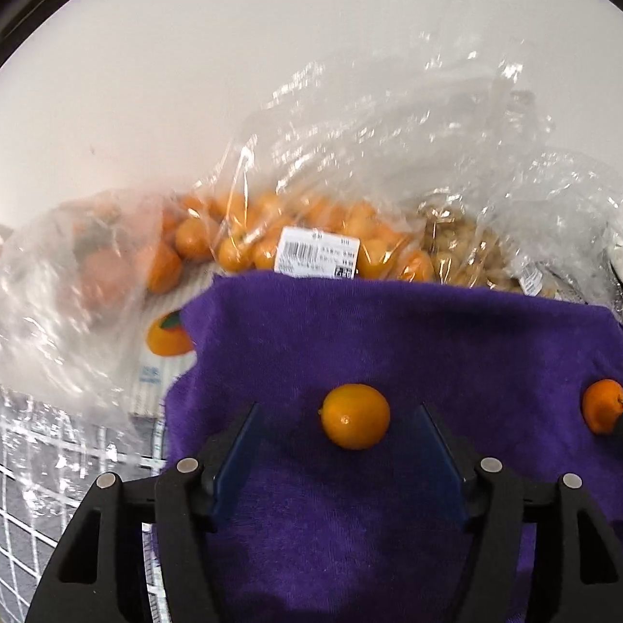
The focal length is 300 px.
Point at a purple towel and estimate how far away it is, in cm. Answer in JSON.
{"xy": [332, 534], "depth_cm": 12.6}
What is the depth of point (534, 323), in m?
0.194
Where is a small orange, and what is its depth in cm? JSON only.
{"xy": [356, 412], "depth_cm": 13.7}
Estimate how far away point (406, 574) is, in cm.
11.5
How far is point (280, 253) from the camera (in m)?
0.203
